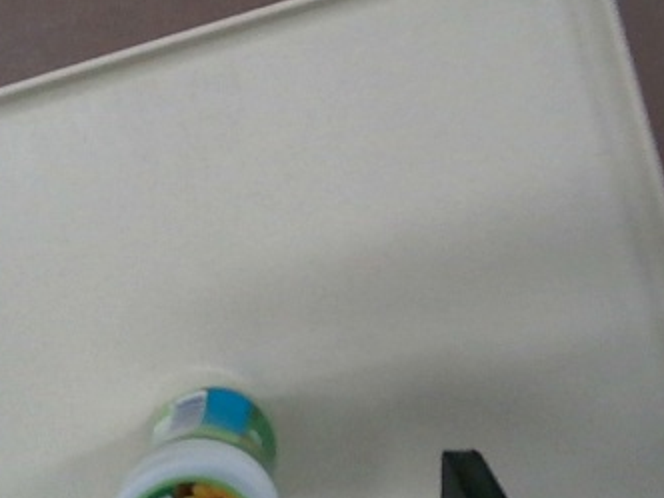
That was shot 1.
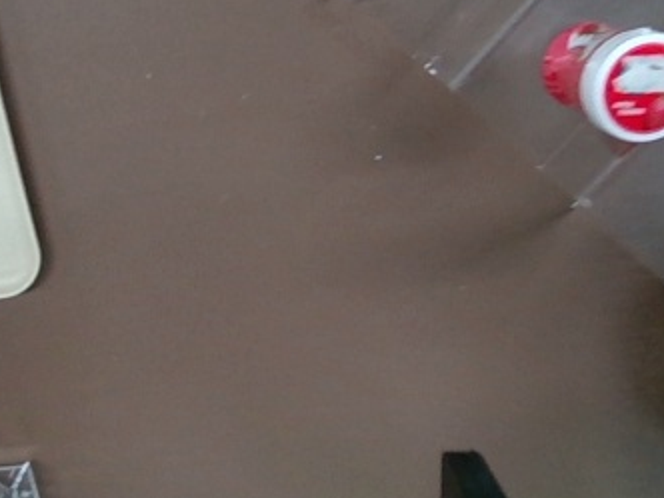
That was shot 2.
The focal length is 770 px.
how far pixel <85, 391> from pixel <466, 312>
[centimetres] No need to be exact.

roughly 31 cm

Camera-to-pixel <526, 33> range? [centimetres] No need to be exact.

roughly 54 cm

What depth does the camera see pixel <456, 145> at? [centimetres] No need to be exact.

roughly 57 cm

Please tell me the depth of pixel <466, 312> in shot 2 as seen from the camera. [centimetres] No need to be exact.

roughly 61 cm

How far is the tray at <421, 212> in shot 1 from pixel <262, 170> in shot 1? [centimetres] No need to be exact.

roughly 7 cm

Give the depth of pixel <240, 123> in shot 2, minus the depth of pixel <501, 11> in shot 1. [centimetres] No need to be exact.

24 cm

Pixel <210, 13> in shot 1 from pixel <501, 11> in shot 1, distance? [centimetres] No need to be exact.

roughly 12 cm

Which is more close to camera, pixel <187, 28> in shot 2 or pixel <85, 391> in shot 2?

pixel <187, 28> in shot 2

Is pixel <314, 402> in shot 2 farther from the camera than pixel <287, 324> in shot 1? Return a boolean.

true

